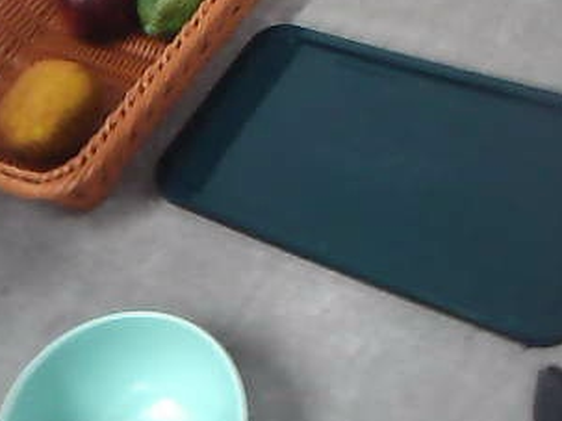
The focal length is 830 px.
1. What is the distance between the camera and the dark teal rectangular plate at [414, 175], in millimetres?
498 millimetres
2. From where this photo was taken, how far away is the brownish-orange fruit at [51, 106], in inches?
19.4 inches
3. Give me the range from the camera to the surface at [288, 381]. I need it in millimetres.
441 millimetres
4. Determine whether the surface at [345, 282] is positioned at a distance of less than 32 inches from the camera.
yep
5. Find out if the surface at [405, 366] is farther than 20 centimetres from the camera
yep
